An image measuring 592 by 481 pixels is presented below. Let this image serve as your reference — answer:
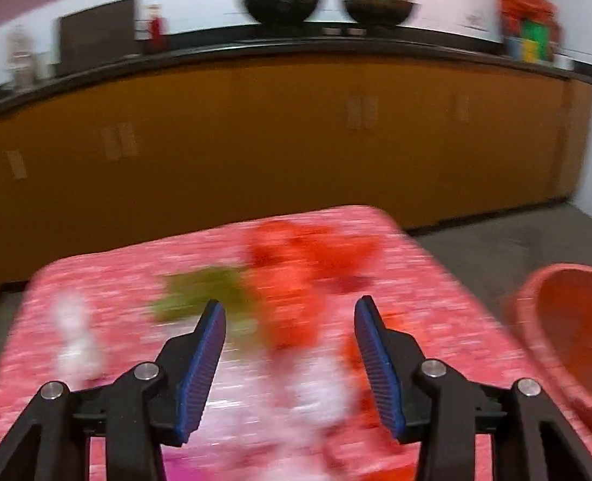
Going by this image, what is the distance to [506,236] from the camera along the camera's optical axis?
131.1 centimetres

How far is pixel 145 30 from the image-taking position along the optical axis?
114.2cm

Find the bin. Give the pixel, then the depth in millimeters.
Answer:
(563, 273), 375 millimeters

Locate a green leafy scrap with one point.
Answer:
(205, 291)

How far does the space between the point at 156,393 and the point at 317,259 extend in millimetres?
289

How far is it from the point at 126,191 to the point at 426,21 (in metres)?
1.613

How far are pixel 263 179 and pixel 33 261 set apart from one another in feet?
3.135

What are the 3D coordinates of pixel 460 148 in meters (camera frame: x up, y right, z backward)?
(0.351, 0.644, -1.155)

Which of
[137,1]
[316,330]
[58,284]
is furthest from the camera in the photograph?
[137,1]

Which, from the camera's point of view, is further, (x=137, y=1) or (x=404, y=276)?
(x=137, y=1)

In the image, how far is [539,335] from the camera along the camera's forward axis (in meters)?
0.276

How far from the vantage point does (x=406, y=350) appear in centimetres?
8.3

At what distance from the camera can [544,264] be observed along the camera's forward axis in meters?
1.127

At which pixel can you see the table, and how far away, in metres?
(118, 270), 0.411 metres

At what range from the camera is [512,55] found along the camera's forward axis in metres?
1.358

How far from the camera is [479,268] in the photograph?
115.7 cm

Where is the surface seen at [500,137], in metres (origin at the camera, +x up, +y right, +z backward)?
(0.423, 0.865, -1.166)

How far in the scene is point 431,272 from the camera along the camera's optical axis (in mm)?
389

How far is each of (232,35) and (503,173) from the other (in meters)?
1.347

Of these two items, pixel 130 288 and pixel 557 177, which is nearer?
pixel 130 288
